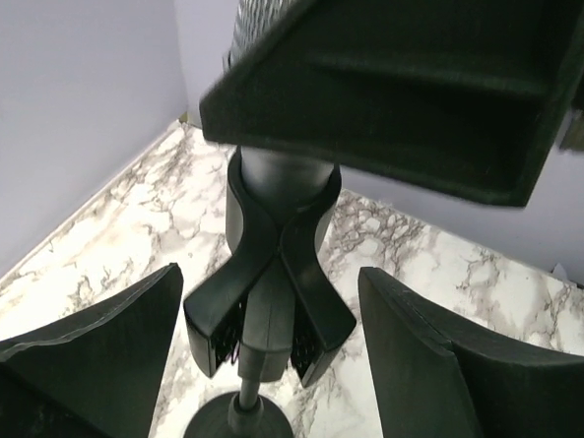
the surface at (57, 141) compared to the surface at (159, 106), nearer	The surface at (57, 141)
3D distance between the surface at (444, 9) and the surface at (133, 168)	586 millimetres
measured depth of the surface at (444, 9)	75 millimetres
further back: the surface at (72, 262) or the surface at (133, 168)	The surface at (133, 168)
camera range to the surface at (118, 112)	548 millimetres
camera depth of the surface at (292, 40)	86 millimetres
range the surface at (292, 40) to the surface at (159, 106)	602 millimetres
